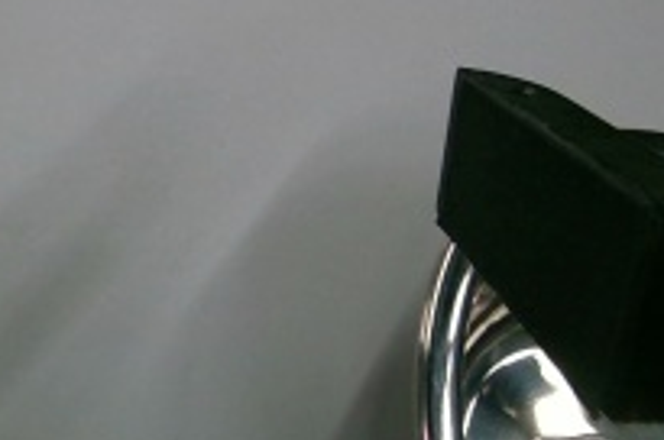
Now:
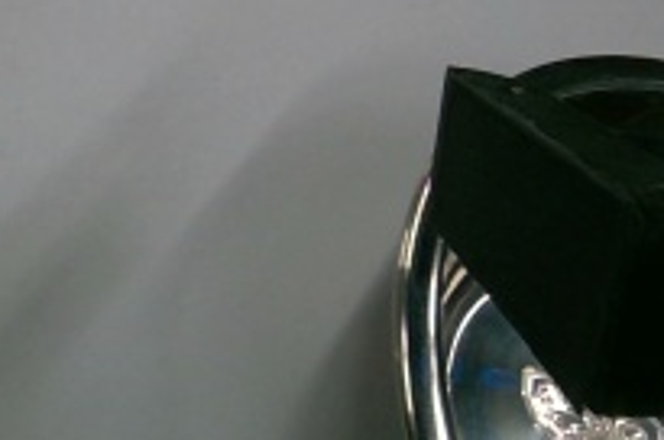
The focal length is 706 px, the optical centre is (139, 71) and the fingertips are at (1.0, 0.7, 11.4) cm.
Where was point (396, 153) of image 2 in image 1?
[404, 215]
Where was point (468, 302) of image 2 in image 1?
[486, 360]
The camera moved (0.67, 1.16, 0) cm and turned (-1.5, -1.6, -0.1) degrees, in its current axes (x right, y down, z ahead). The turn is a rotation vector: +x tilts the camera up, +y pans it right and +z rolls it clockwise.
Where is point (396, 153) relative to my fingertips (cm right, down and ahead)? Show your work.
Same point in image 1: (404, 215)
Lens distortion: small
With the camera's turn undone = (404, 215) rotated by (1.5, 1.6, 0.1) degrees = (425, 198)
Shift in y = 198 - 153 = 45 px
Pixels from centre = 198 - 71 = 127 px
Depth = (focal length * move down - pixels from centre * move ahead) / shift = (706 * 1.16 - 127 * 0) / 45 = (818.96 - 0) / 45 = 818.96 / 45 = 18.2 cm
Right of the camera = (x - centre x) * depth / focal length = (396 - 139) * 18.2 / 706 = 6.6 cm
Down from the camera = (y - centre y) * depth / focal length = (153 - 71) * 18.2 / 706 = 2.1 cm
From the fingertips = (right, down, depth) - fingertips = (6.6, 2.1, 18.2) - (1.0, 0.7, 11.4) = (5.6, 1.4, 6.8) cm
Between the fingers? no
